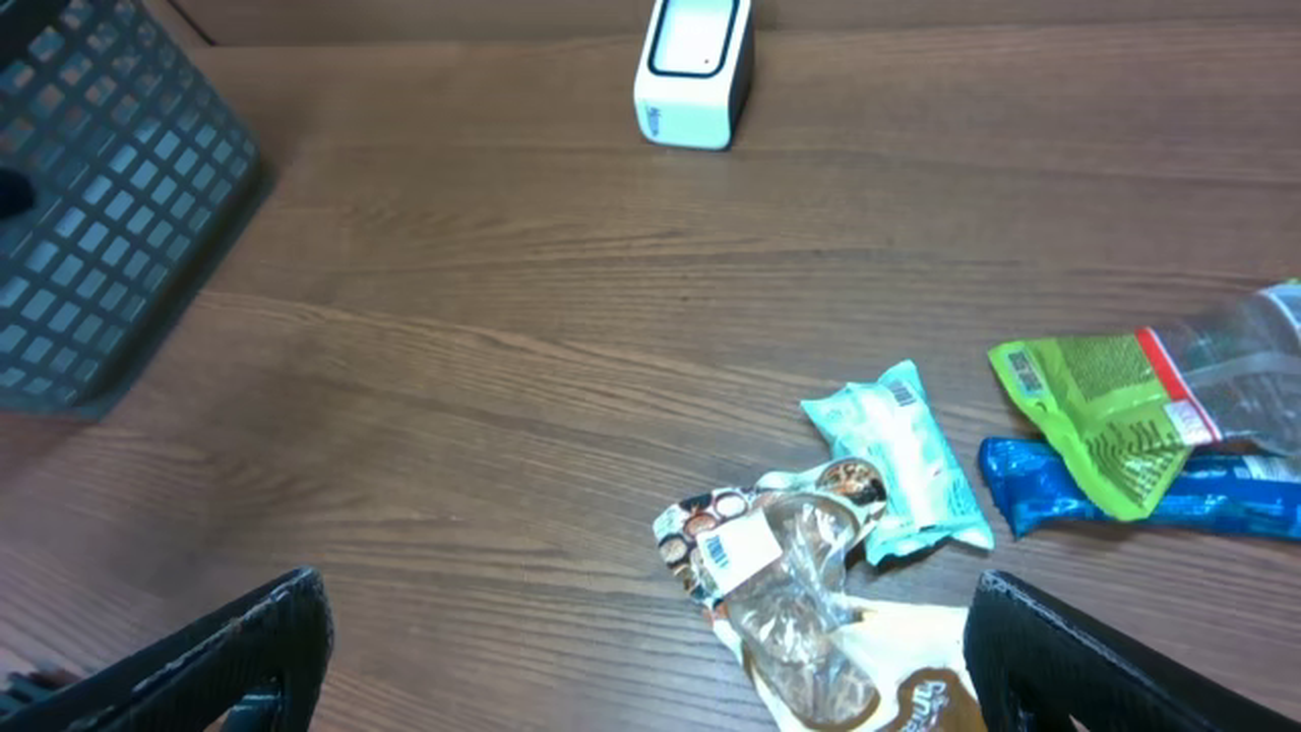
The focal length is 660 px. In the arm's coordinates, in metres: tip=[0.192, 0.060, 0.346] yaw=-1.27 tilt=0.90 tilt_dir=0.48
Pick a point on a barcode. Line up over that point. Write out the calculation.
Barcode: pixel (716, 550)
Spot straight below the gripper: (775, 664)
Gap right in the image ≈ -0.029 m
Gap up in the image ≈ 0.065 m
Image right, in the arm's axes = (cos(yaw), sin(yaw)) = (cos(-1.27), sin(-1.27)) = (0.296, -0.955)
Image up, in the arm's axes = (-sin(yaw), cos(yaw)) = (0.955, 0.296)
Move = gap right · image right + gap up · image up = -0.029 · (0.296, -0.955) + 0.065 · (0.955, 0.296) = (0.053, 0.047) m
Goal = tip + move = (0.192, 0.060) + (0.053, 0.047) = (0.245, 0.107) m
Distance to move = √(0.053² + 0.047²) = 0.071 m
Lined up already (within 0.02 m)? 0.071 ≥ 0.02, so no
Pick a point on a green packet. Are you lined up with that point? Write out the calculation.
Green packet: pixel (1163, 389)
Spot straight below the gripper: (775, 664)
Gap right in the image ≈ 0.231 m
Gap up in the image ≈ 0.141 m
Image right, in the arm's axes = (cos(yaw), sin(yaw)) = (cos(-1.27), sin(-1.27)) = (0.296, -0.955)
Image up, in the arm's axes = (-sin(yaw), cos(yaw)) = (0.955, 0.296)
Move = gap right · image right + gap up · image up = 0.231 · (0.296, -0.955) + 0.141 · (0.955, 0.296) = (0.203, -0.179) m
Goal = tip + move = (0.192, 0.060) + (0.203, -0.179) = (0.395, -0.119) m
Distance to move = √(0.203² + (-0.179)²) = 0.271 m
Lined up (within 0.02 m)? 0.271 ≥ 0.02, so no
